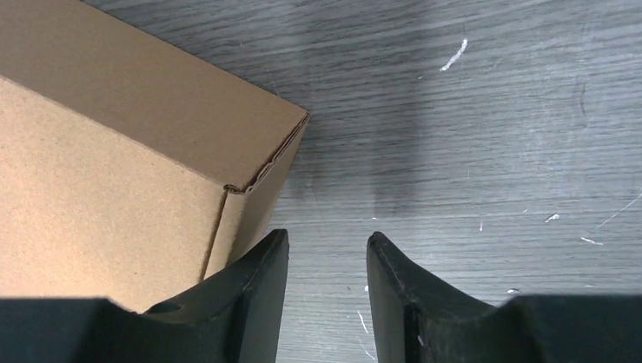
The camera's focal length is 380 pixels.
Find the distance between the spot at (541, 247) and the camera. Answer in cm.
Approximately 14.6 centimetres.
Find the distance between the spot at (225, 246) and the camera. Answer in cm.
Approximately 11.2 centimetres.
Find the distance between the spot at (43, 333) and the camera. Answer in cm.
Approximately 3.2 centimetres.
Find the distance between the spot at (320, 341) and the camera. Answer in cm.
Approximately 21.0 centimetres.
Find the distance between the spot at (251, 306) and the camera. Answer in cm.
Approximately 8.2 centimetres.
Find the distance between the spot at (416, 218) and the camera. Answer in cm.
Approximately 15.5 centimetres.
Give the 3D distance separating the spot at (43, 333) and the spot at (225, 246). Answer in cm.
approx 7.9 centimetres
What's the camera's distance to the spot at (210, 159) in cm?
Depth: 10.5 centimetres.
